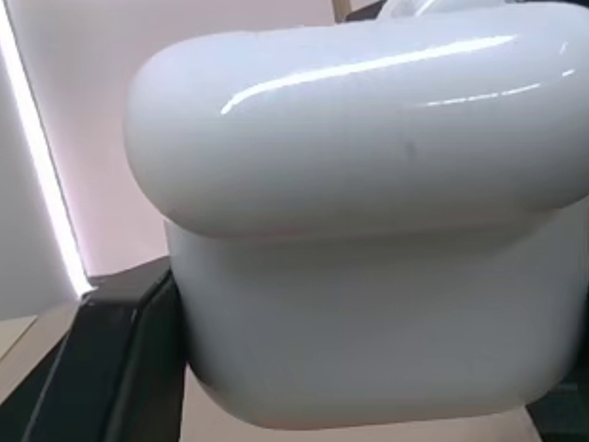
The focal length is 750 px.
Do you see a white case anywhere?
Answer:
Yes
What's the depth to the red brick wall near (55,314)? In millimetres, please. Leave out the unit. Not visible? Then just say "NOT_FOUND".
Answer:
NOT_FOUND
